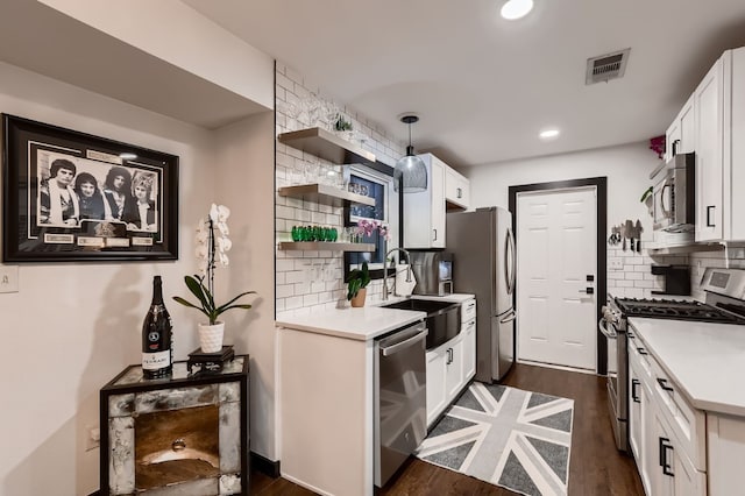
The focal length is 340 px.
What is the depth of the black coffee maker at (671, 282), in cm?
318.4
